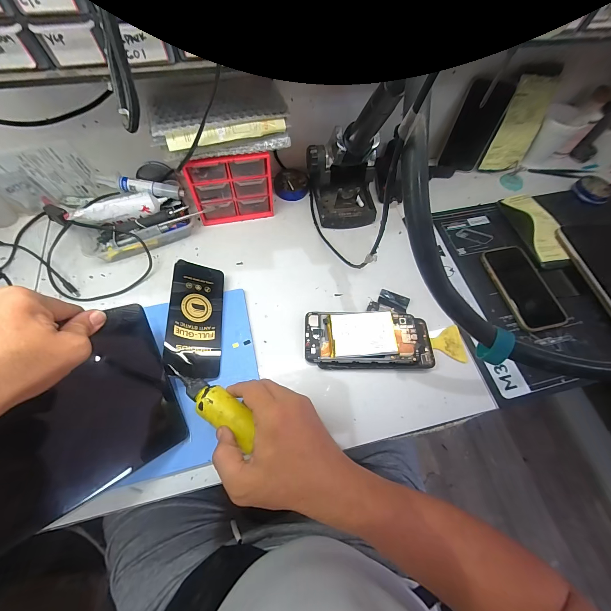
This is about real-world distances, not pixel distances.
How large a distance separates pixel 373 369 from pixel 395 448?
23.7 centimetres

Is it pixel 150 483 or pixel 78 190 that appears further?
pixel 78 190

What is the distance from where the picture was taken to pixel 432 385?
385 mm

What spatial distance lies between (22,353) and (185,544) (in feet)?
1.363

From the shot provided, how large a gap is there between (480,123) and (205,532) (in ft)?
2.818

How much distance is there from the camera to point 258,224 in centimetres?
49.8

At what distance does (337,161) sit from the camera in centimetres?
45.0

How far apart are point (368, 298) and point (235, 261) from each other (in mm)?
221

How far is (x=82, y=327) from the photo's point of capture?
26.7cm

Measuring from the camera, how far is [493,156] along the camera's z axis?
0.559m

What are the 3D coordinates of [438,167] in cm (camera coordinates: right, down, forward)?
(26.8, -27.8, 57.1)

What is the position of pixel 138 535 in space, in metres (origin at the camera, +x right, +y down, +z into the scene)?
(-0.266, 0.368, 0.454)

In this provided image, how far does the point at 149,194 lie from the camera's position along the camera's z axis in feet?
1.443

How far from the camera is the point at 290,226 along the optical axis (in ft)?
1.636

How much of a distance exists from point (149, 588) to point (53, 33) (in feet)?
2.156

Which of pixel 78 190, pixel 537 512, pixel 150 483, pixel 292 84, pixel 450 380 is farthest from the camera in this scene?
pixel 537 512

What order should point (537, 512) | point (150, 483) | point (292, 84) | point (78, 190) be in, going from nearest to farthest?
point (150, 483) → point (292, 84) → point (78, 190) → point (537, 512)

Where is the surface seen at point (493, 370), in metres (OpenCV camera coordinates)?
(0.260, 0.090, 0.394)

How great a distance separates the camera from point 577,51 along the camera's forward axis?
469 mm

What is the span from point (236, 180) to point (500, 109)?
483 millimetres

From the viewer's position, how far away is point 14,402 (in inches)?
8.17

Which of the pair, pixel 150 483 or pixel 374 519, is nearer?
pixel 374 519

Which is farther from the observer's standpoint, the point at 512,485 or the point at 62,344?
the point at 512,485
